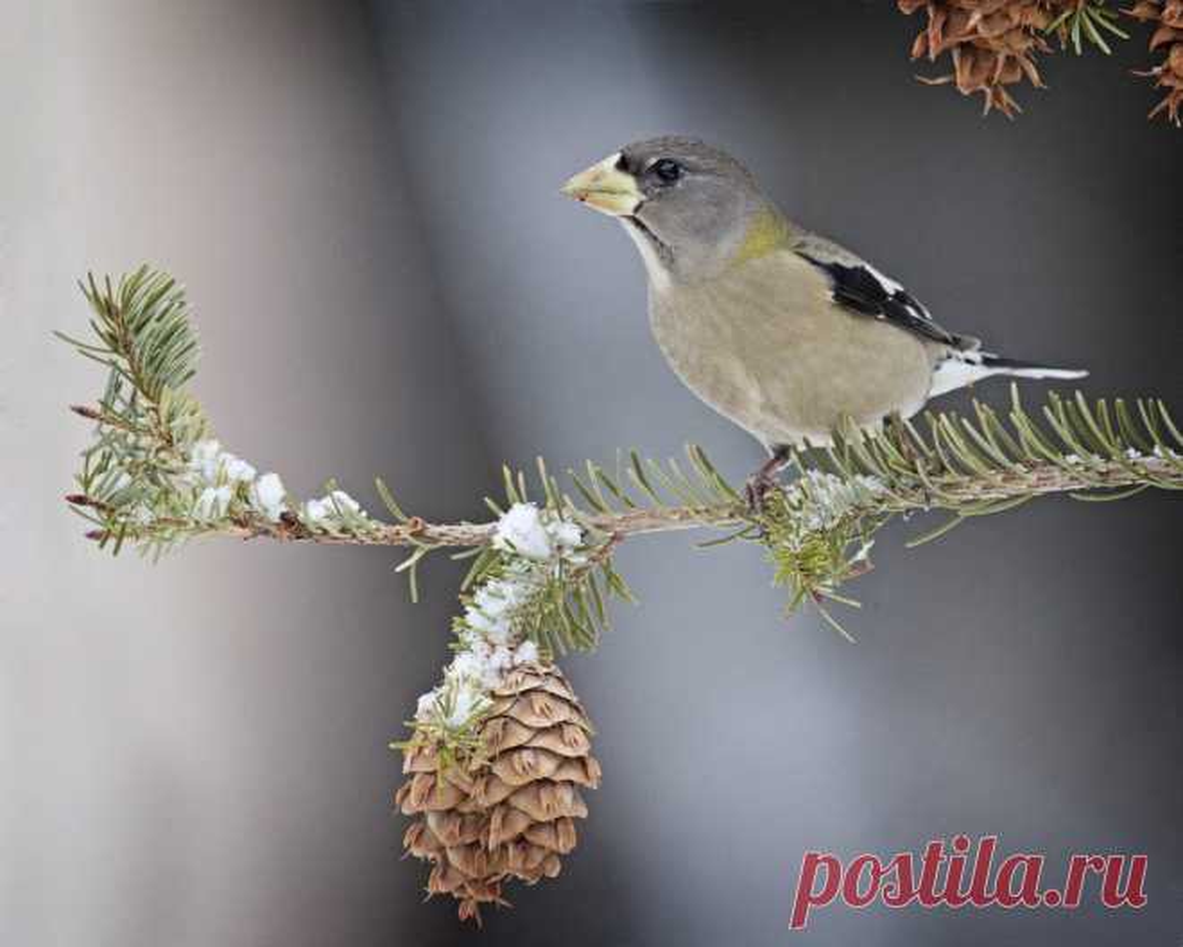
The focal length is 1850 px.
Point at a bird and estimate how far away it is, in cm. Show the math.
Pixel: (773, 307)
Opposite edges: (583, 171), (920, 408)
Size in the image = sqrt((920 - 583)^2 + (408 - 171)^2) = 412 px
True size: about 13.1 cm
Distance from the camera = focal length * true size / size in the image = 1850 * 13.1 / 412 = 58.8 cm
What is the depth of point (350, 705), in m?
0.70
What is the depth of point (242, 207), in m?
0.72
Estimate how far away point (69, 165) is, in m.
0.73
